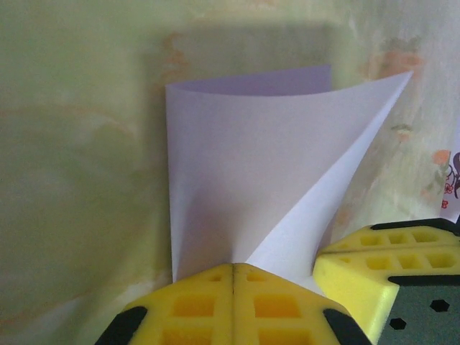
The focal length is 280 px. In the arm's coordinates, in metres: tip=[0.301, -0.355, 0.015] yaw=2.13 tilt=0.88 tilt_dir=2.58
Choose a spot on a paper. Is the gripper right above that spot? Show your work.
Paper: pixel (267, 147)
Where the gripper would land: (232, 260)
Offset right in the picture: about 0.014 m
Offset up in the picture: about 0.037 m
Picture right, in the arm's axes = (cos(yaw), sin(yaw)) = (cos(2.13), sin(2.13)) = (-0.531, 0.848)
Picture up, in the arm's axes = (-sin(yaw), cos(yaw)) = (-0.848, -0.531)
Move = offset right * picture right + offset up * picture up = 0.014 * (-0.531, 0.848) + 0.037 * (-0.848, -0.531) = (-0.039, -0.008) m
Goal = tip + move = (0.301, -0.355) + (-0.039, -0.008) = (0.262, -0.363) m
Distance to move = sqrt((-0.039)^2 + (-0.008)^2) = 0.040 m
Lined up (within 0.02 m)? 0.040 >= 0.02, so no
